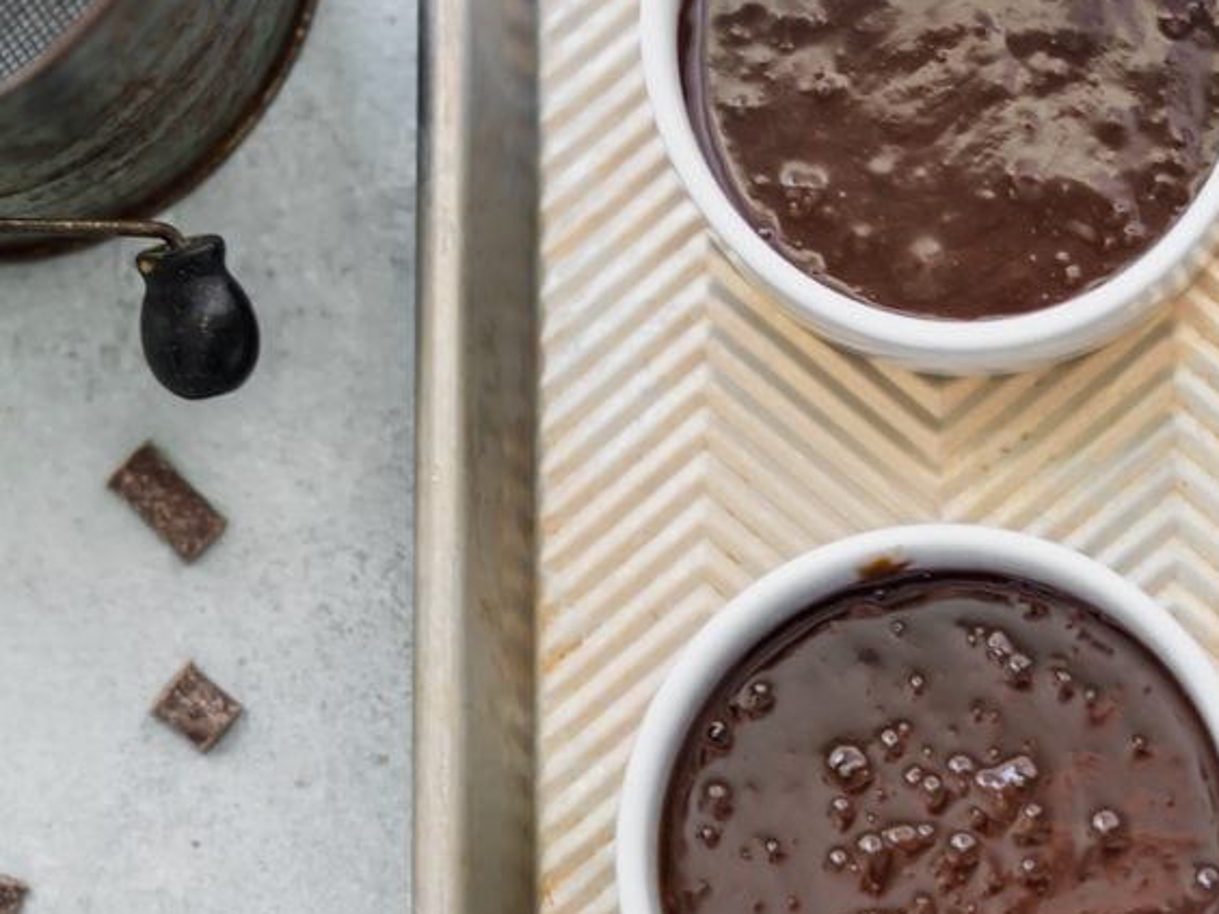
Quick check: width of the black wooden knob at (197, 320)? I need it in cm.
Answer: About 1.6 centimetres across.
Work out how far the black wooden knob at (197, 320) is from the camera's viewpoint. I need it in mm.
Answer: Estimated at 516 millimetres.
